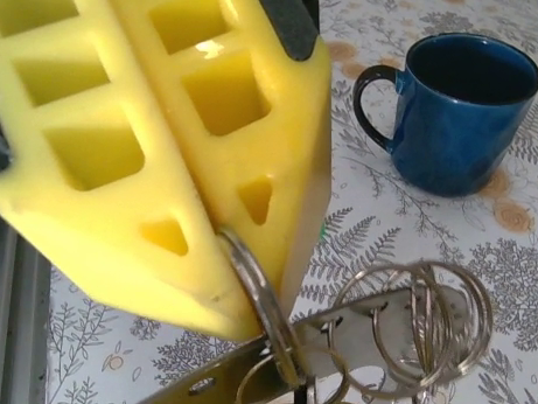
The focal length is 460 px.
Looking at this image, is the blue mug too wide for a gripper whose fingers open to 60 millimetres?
Yep.

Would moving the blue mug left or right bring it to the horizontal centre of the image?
Left.

